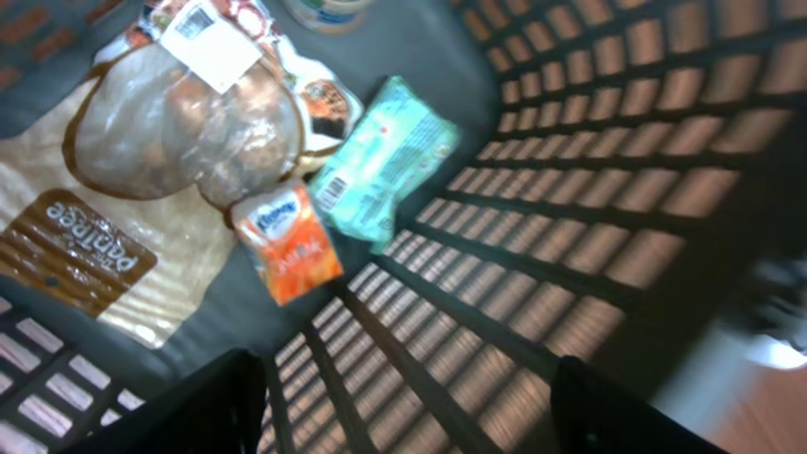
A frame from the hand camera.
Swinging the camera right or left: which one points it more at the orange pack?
left
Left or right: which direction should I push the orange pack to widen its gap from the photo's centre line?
left
